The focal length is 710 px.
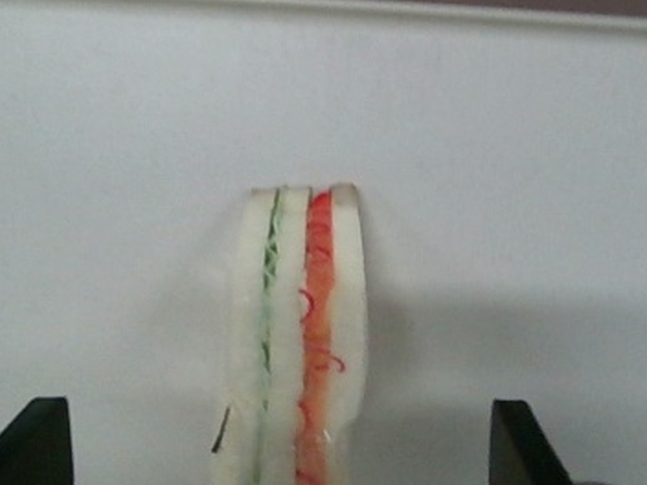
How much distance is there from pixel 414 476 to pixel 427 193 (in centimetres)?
12.6

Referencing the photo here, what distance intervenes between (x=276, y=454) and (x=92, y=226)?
127 millimetres

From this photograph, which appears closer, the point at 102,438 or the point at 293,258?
the point at 293,258

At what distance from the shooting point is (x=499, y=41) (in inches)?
11.98

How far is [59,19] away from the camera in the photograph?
304 mm

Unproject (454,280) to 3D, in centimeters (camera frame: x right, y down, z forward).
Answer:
(5.8, 1.6, 31.6)

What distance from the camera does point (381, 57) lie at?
12.01 inches

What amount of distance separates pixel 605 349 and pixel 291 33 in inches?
7.78

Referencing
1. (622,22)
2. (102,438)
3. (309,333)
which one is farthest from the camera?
(102,438)

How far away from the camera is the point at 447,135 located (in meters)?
0.309

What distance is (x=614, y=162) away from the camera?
310 mm

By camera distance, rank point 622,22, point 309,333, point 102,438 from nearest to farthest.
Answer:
point 309,333 → point 622,22 → point 102,438

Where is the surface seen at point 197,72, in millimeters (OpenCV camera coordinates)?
(-55, -74, 306)

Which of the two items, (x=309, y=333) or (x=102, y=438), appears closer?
(x=309, y=333)

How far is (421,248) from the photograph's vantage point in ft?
1.031

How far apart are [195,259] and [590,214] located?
6.91 inches

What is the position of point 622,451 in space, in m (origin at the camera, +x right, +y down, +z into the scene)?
(0.134, 0.093, 0.325)

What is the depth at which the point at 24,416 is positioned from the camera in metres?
0.142

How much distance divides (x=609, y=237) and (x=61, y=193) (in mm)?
242

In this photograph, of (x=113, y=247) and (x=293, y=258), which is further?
(x=113, y=247)

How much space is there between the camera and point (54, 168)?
1.020 ft

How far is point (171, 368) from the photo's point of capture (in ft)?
1.053

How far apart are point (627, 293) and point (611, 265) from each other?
0.048 feet
